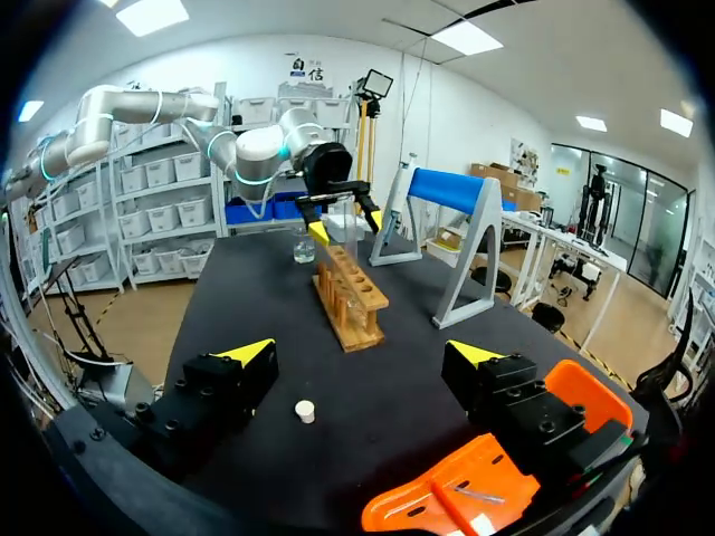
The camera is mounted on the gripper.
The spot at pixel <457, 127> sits 2.82 m from the camera.
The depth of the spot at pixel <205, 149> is 0.51 m.
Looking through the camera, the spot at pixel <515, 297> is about 1.72 m away.
